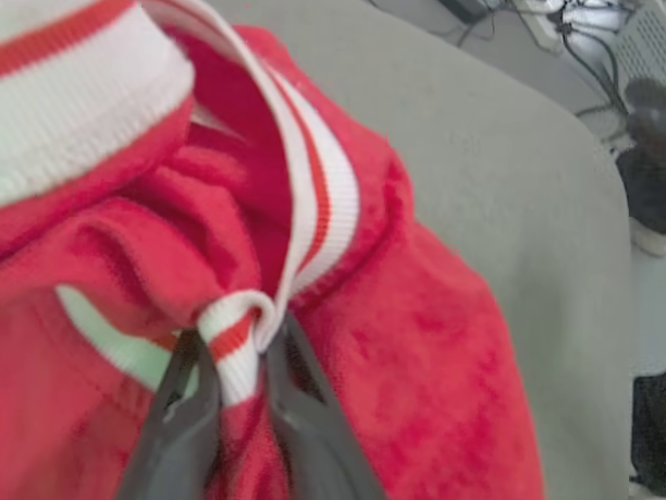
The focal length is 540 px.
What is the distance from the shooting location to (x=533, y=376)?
14.19 inches

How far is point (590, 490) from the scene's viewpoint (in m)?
0.333

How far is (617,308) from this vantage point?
43.0cm

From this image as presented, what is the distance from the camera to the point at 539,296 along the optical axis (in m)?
0.403

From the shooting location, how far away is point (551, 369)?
0.371 meters

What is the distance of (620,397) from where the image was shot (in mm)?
386
